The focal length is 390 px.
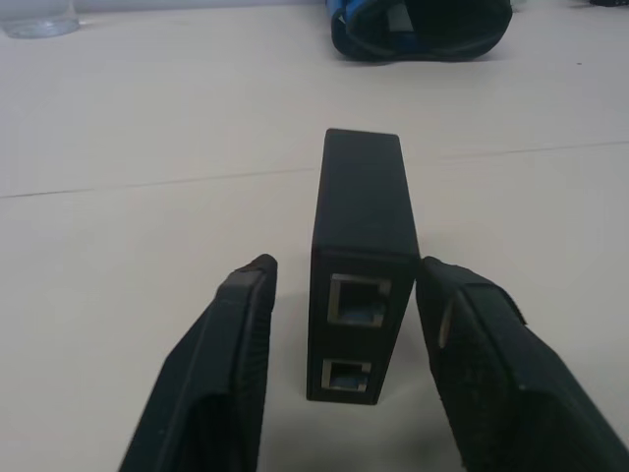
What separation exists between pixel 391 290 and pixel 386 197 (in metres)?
0.027

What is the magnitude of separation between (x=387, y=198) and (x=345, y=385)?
0.168 feet

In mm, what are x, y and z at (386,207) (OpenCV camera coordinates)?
(18, -7, 97)

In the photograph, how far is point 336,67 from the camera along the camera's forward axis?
34.7 centimetres

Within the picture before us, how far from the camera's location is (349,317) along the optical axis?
0.303ft

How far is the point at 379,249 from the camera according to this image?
0.084 metres

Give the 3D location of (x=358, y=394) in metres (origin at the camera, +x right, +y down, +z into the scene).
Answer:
(0.012, 0.043, 0.106)

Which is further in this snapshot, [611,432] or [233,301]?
[233,301]

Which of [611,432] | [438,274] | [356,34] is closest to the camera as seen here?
[611,432]

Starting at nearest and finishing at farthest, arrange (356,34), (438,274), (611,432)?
(611,432)
(438,274)
(356,34)

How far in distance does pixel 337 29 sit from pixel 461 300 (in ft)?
1.052

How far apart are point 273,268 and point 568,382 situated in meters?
0.073

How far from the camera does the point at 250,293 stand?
0.090 metres

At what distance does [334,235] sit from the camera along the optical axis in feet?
0.284

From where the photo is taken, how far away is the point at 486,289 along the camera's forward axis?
2.95 inches

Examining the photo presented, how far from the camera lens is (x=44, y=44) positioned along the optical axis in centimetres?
40.4

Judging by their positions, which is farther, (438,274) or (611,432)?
(438,274)

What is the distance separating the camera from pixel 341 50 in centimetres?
34.4

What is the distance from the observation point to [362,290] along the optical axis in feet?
0.286

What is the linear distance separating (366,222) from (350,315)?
22 mm

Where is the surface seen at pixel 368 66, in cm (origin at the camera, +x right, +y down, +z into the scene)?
(4.9, -15.6, 35.0)

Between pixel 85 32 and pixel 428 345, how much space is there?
0.518 m
